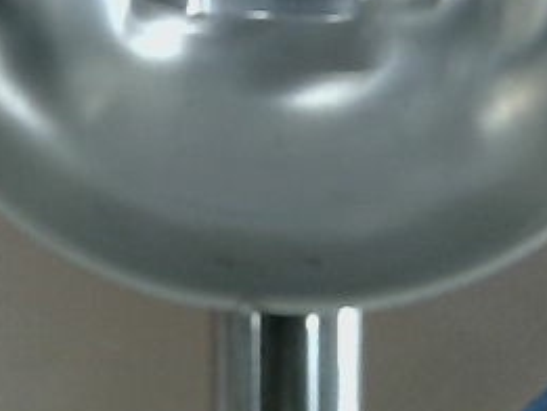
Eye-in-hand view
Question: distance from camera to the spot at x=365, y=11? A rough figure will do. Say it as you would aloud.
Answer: one hundred sixteen millimetres

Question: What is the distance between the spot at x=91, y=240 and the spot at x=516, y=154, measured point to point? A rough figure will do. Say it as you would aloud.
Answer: fifty-five millimetres

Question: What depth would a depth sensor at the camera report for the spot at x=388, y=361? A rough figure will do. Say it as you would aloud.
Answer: three hundred eighty-one millimetres

